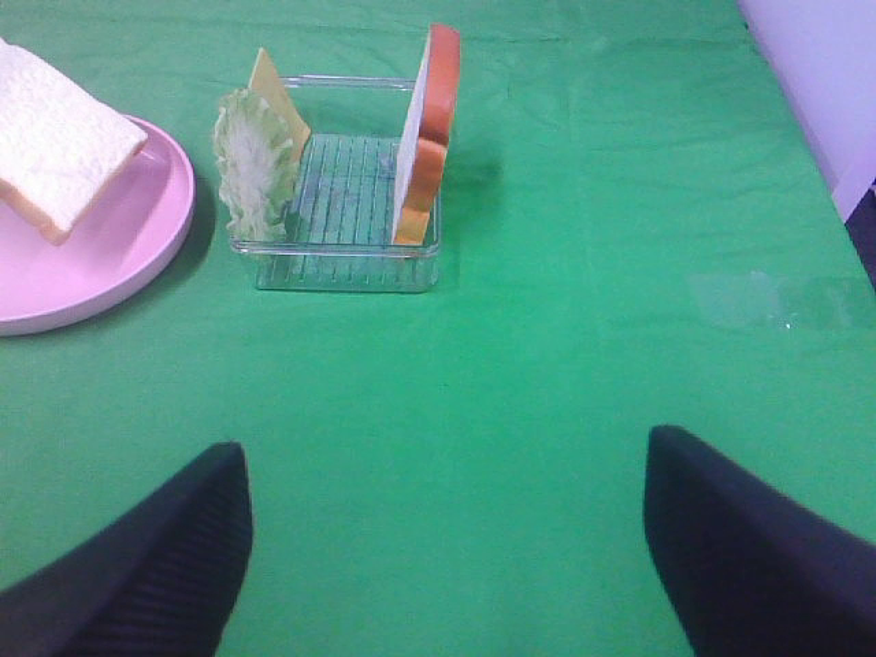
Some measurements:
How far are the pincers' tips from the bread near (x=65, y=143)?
44.4 cm

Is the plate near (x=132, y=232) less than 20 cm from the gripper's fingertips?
No

